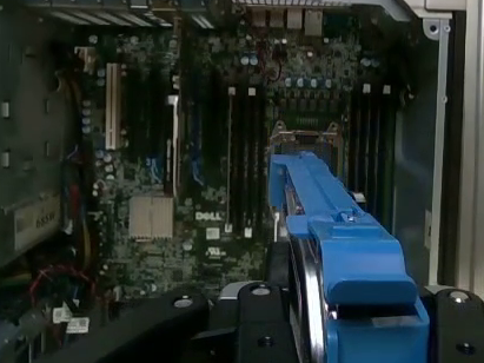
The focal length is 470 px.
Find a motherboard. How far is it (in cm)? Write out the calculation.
Location: (193, 99)
Opposite edges: (89, 162), (394, 134)
Size in the image = sqrt((394 - 89)**2 + (162 - 134)**2) = 306 px
Real size ~ 31.6 cm
Depth = focal length * real size / size in the image = 470 * 31.6 / 306 = 48.5 cm
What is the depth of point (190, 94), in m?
0.476
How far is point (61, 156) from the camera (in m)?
0.453
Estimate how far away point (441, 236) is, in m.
0.344
